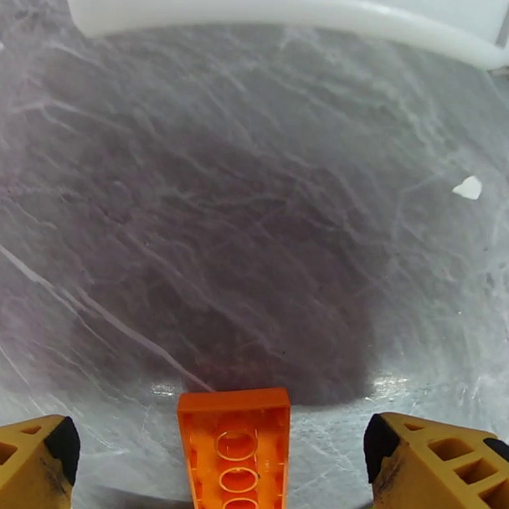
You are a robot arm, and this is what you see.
> Distance of the orange brick seen at 239,444 from the gripper fingertips in inches?
0.2 inches
